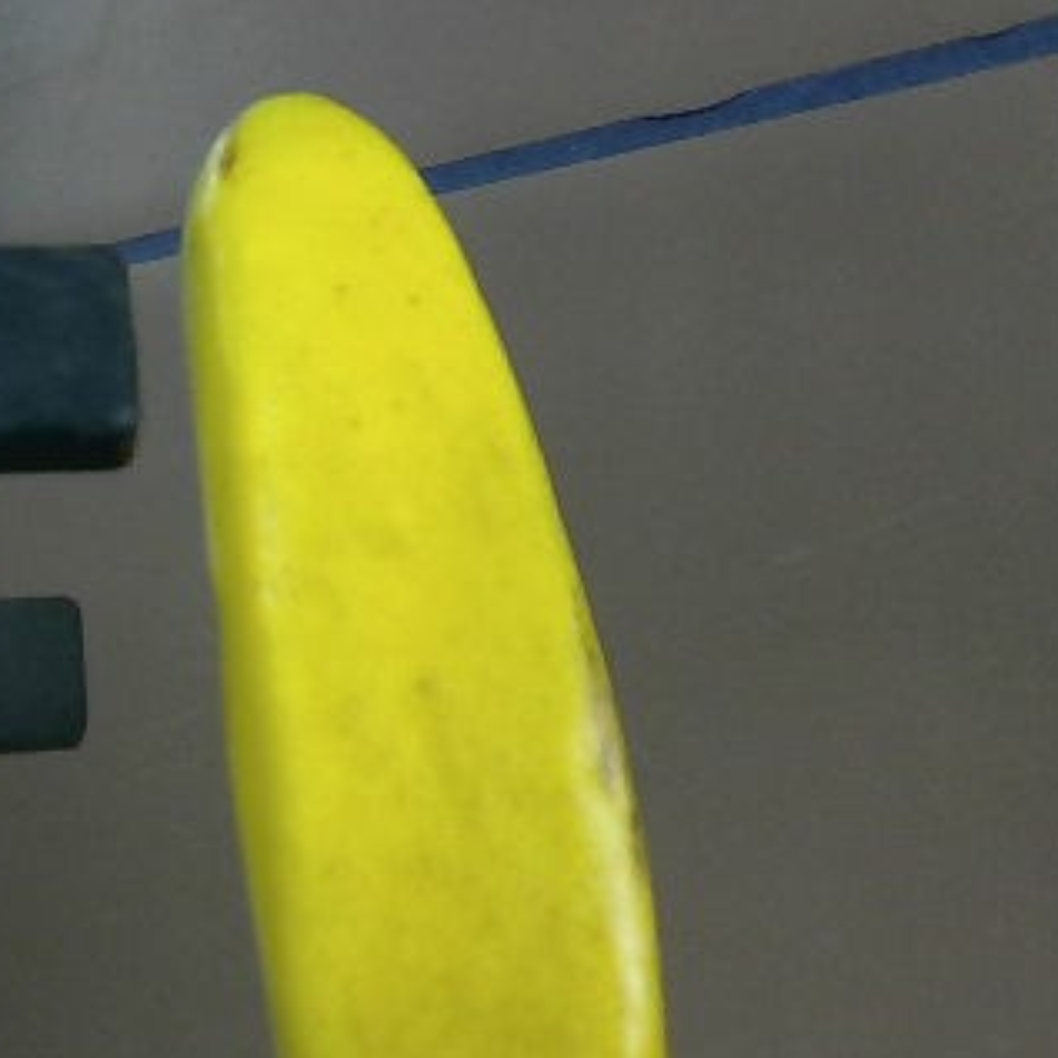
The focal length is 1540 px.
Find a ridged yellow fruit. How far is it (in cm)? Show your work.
Pixel: (422, 732)
Endpoints: (227, 710), (600, 652)
Span in pixels = √((600 − 227)² + (710 − 652)²) = 377 px
True span ≈ 3.0 cm
Distance = focal length × true span ÷ span in pixels = 1540 × 3.0 ÷ 377 = 12.3 cm
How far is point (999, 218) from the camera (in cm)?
36.5
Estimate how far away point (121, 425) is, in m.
0.186
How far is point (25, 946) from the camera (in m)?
0.502
